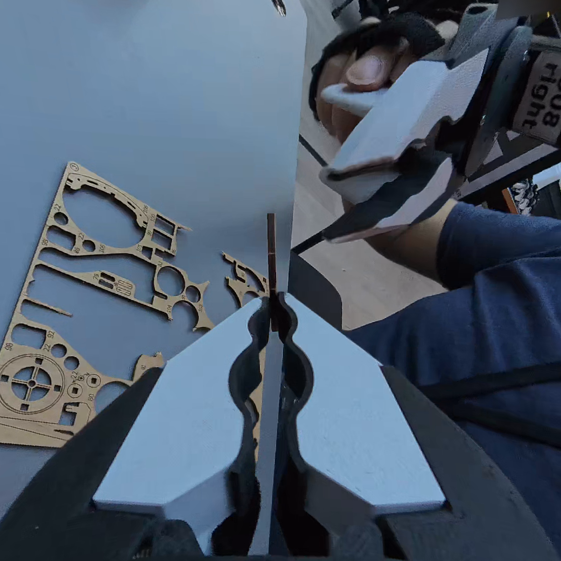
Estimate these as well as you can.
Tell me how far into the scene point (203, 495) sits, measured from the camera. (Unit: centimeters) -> 6.2
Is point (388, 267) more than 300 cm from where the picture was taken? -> No
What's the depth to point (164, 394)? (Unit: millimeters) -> 84
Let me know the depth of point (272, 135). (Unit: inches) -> 17.2
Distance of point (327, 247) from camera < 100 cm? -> No
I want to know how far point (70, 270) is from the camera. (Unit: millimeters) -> 214
